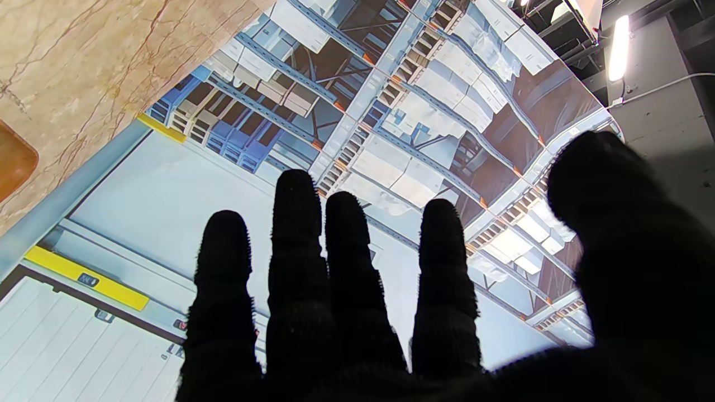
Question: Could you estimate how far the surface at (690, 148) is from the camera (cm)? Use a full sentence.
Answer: Seen from the camera, the surface at (690, 148) lies at a depth of 269.0 centimeters.

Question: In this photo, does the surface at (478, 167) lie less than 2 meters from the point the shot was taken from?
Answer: yes

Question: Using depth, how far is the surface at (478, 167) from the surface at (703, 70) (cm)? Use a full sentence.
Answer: A straight line from the surface at (478, 167) to the surface at (703, 70) would be 387.3 centimeters long.

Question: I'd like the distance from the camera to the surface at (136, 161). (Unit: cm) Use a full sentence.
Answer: The surface at (136, 161) is at a depth of 42.0 centimeters.

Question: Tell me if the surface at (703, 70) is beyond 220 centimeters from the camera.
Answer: yes

